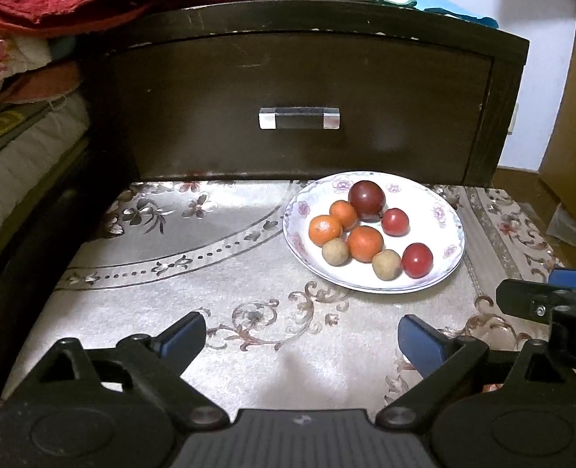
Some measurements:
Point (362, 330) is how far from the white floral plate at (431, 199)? roughly 17.6 cm
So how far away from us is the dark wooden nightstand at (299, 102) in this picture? roughly 35.4 cm
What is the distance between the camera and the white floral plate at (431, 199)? roughly 34.3 cm
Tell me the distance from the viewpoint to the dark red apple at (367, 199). roughly 33.5 cm
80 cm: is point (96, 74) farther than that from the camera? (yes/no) no
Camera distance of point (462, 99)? roughly 32.8 cm
